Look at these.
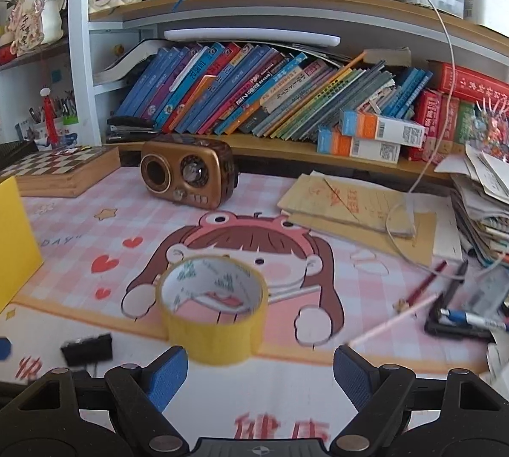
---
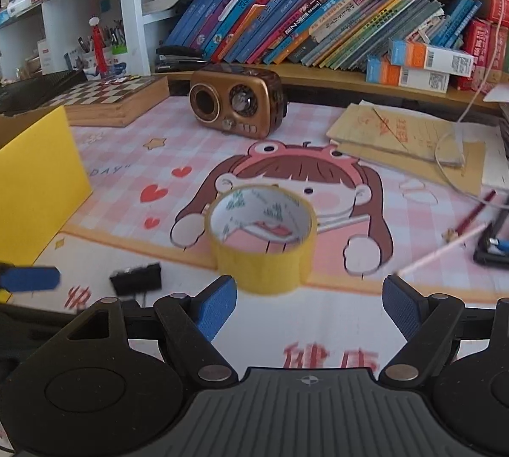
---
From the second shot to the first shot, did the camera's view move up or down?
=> Up
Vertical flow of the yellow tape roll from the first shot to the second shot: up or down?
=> Up
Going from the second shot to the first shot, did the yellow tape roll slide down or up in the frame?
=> Down
